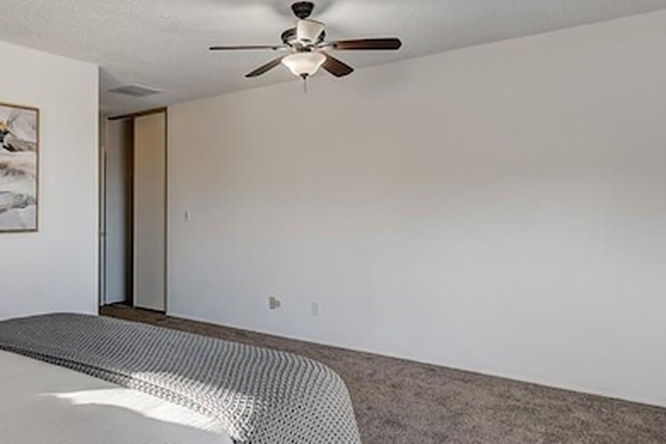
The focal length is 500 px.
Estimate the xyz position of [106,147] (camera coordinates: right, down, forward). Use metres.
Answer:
(-2.88, -0.94, 6.08)

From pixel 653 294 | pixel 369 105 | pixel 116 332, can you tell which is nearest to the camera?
pixel 116 332

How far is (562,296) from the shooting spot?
3663 millimetres

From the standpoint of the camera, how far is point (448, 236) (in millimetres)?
4060

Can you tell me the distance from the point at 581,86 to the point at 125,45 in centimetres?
317

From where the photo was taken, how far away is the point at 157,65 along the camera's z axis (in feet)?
13.3

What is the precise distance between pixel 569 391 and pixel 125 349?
3.01 metres

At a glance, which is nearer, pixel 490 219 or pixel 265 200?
pixel 490 219

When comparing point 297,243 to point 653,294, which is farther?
point 297,243

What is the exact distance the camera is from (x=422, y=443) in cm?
268

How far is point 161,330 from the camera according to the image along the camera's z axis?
6.80 feet

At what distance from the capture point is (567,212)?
12.0ft

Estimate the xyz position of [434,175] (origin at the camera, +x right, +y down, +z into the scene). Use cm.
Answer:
(78, -37, 410)

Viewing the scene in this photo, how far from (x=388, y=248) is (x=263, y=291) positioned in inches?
54.9

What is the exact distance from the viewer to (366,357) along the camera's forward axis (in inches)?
166

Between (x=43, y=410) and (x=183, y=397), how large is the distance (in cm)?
39

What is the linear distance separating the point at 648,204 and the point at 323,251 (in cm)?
242

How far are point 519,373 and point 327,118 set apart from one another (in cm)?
259

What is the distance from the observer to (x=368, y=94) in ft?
14.3

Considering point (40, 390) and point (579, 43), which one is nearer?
point (40, 390)

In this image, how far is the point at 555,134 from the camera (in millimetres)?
3665

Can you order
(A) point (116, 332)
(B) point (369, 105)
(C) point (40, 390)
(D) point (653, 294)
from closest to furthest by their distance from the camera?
(C) point (40, 390) → (A) point (116, 332) → (D) point (653, 294) → (B) point (369, 105)

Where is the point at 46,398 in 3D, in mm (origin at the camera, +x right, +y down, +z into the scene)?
(-851, 526, 1393)
